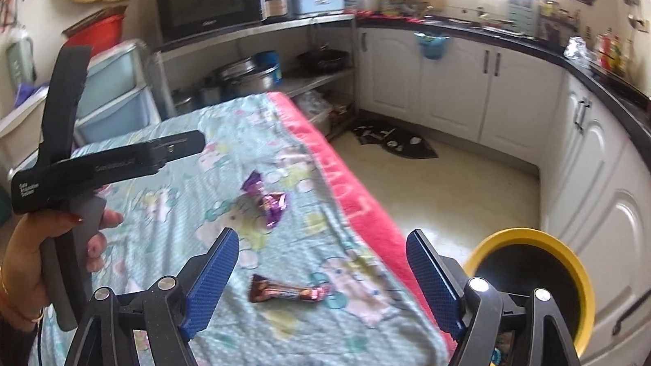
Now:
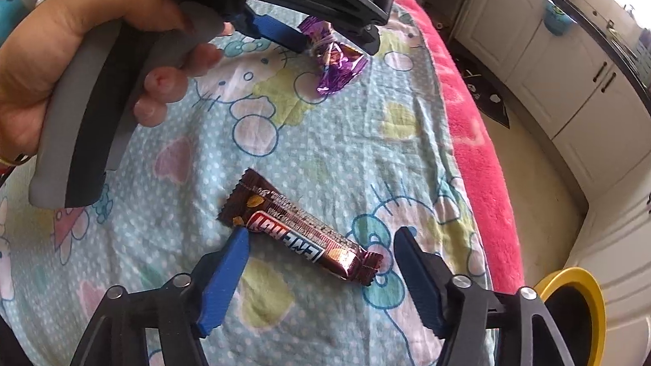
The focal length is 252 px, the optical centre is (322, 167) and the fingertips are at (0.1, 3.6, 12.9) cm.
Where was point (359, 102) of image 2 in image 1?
[292, 222]
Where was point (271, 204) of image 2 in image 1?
[270, 284]
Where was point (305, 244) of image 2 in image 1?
[291, 293]
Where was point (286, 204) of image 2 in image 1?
[276, 282]
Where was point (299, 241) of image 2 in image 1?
[288, 293]
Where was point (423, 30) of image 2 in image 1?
[315, 152]
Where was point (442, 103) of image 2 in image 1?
[337, 200]
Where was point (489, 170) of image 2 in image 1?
[376, 221]
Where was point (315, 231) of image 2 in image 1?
[293, 287]
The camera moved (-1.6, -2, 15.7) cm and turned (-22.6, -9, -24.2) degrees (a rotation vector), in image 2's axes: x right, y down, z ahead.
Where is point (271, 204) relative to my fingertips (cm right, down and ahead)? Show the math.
Match in image 1: (270, 284)
Lens distortion: too large to triangulate
Estimated depth ≈ 12.2 cm
Right of the camera = (x - centre x) × depth / focal length = (271 - 322) × 12.2 / 252 = -2.5 cm
Down from the camera = (y - centre y) × depth / focal length = (204 - 167) × 12.2 / 252 = 1.8 cm
From the fingertips = (right, down, depth) - fingertips = (-2.5, 1.8, 12.2) - (0.1, 3.6, 12.9) = (-2.6, -1.8, -0.7) cm
Between the fingers? no
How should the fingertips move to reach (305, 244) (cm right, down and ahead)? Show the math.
Match in image 1: (291, 293)
Lens distortion: too large to triangulate
Estimated depth ≈ 11.3 cm
Right of the camera ≈ -0.8 cm
Down from the camera ≈ 3.6 cm
From the fingertips = (right, down, depth) - fingertips = (-0.8, 3.6, 11.3) - (0.1, 3.6, 12.9) = (-0.9, 0.0, -1.6) cm
Between the fingers? yes
